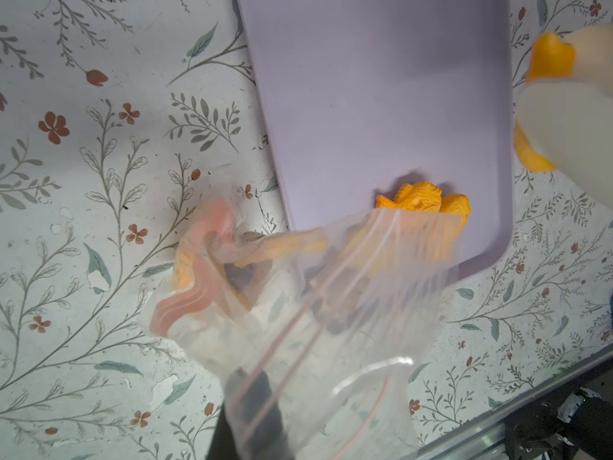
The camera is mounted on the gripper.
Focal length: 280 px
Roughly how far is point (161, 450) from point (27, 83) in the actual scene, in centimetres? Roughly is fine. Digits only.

27

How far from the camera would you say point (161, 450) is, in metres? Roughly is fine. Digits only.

0.21

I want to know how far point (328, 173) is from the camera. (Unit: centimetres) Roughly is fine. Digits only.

22

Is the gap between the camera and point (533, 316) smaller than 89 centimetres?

Yes

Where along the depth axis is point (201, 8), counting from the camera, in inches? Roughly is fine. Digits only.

7

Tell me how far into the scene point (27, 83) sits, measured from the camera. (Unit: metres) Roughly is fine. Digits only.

0.14

